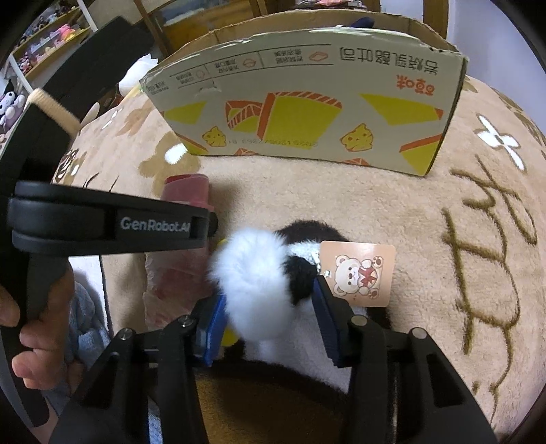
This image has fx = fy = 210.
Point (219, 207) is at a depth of 6.9 inches.
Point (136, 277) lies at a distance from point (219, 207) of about 4.1 inches.
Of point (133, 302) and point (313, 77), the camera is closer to point (313, 77).
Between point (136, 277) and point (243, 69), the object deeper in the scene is point (136, 277).
